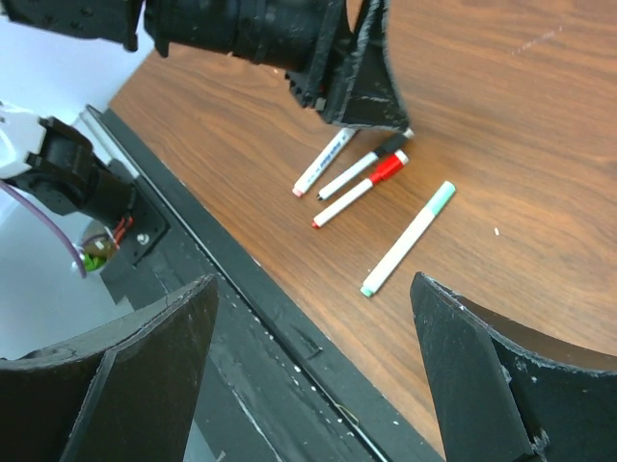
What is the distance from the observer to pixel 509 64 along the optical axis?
1.164ft

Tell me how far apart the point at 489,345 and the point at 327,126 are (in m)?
0.375

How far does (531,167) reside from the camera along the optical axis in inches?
12.33

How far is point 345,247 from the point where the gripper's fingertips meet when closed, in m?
0.216

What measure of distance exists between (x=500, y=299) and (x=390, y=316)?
0.286 feet

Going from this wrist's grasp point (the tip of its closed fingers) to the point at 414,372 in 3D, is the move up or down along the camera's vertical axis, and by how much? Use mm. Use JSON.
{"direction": "down", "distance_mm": 90}

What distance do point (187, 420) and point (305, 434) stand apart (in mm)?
230

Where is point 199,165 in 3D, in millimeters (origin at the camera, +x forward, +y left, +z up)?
(502, 155, 96)

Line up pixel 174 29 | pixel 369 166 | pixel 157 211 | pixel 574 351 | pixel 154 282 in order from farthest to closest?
pixel 157 211
pixel 154 282
pixel 369 166
pixel 174 29
pixel 574 351

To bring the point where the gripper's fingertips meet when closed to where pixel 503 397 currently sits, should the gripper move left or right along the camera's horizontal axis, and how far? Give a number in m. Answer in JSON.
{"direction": "right", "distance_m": 0.039}

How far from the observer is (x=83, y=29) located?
235mm

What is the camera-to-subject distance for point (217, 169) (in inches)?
18.97

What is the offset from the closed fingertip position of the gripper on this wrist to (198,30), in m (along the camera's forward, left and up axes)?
(0.095, 0.076, 0.153)

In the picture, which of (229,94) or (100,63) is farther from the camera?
(100,63)

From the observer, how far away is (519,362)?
0.228 ft

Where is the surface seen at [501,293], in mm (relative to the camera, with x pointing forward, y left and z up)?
(291, -143, -43)

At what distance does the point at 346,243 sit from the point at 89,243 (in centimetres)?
37.6

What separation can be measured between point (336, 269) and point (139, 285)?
257 mm

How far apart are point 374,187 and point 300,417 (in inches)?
8.71

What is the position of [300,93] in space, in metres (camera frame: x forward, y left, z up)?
(0.305, 0.013, 0.116)

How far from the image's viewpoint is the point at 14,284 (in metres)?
0.585

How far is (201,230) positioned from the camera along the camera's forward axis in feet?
1.501

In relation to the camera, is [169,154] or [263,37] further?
[169,154]

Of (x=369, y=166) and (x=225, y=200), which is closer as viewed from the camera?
(x=369, y=166)

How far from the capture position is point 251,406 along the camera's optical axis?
0.343 metres

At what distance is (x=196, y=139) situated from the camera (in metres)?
0.524

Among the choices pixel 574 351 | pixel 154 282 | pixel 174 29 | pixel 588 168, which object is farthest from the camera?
pixel 154 282
